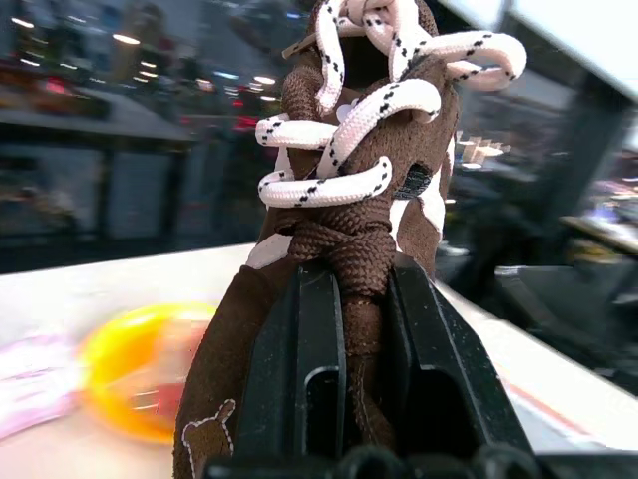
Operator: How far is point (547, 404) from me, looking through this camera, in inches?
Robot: 21.1
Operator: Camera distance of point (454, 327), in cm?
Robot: 6.7
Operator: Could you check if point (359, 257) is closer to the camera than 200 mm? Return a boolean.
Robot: true
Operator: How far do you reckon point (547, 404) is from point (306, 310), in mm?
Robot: 604
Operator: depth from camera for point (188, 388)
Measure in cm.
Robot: 10.4
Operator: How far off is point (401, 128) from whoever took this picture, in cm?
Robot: 8.7
